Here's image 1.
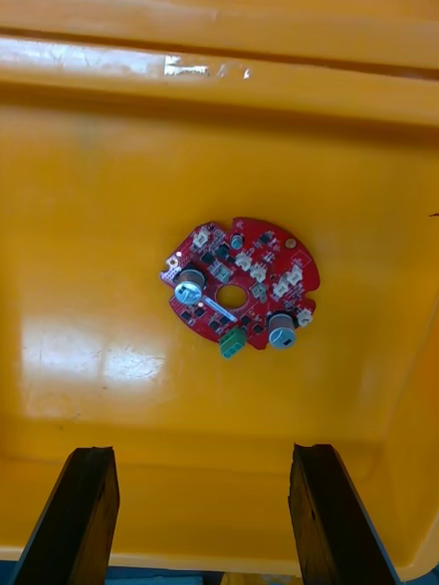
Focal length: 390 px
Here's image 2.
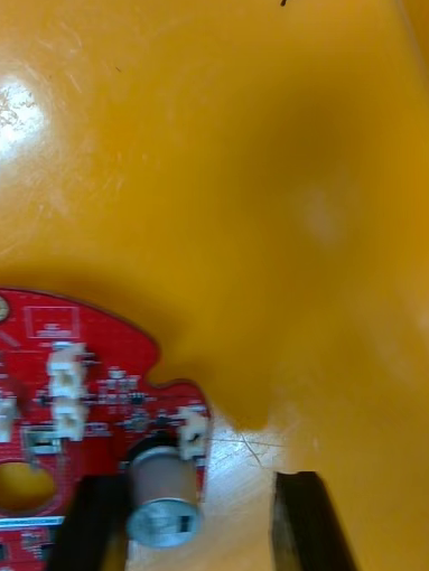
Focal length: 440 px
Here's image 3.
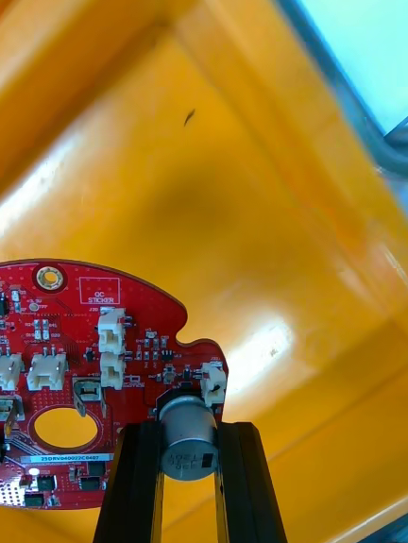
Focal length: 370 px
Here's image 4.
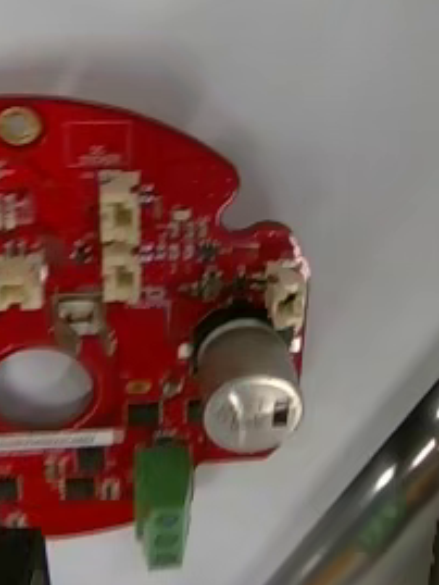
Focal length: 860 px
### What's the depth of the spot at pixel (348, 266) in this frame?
Somewhere near 15.8 cm.

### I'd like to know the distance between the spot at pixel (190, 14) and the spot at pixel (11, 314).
That's roughly 5.6 cm.

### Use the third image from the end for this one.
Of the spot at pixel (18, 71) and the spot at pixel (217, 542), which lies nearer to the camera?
The spot at pixel (18, 71) is nearer the lens.

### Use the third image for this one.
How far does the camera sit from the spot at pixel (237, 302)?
The camera is 22.9 cm from the spot at pixel (237, 302).

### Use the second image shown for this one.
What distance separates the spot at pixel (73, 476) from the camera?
It's roughly 10.6 cm from the lens.

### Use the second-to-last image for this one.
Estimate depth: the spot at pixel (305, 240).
The depth is 21.8 cm.

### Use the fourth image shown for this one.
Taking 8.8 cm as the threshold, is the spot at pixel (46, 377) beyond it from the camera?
Yes

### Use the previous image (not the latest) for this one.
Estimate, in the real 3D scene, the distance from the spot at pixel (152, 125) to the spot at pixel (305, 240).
About 10.7 cm, straight-line.

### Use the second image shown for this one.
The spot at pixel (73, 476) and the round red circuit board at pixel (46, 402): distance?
I get 2.4 cm.

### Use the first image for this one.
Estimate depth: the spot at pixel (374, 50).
13.6 cm.

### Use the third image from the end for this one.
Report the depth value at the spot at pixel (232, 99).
Its depth is about 9.4 cm.

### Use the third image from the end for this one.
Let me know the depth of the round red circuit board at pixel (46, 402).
The depth is 9.4 cm.

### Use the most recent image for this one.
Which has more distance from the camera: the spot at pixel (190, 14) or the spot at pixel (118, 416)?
It would be the spot at pixel (118, 416).

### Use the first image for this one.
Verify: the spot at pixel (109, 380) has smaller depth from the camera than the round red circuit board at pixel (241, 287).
No

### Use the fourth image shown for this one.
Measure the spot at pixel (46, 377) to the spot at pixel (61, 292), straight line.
That's roughly 2.2 cm.

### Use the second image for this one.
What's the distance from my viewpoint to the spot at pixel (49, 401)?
Estimated at 9.4 cm.

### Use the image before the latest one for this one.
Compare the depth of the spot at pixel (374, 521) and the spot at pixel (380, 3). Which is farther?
The spot at pixel (374, 521) lies farther out.

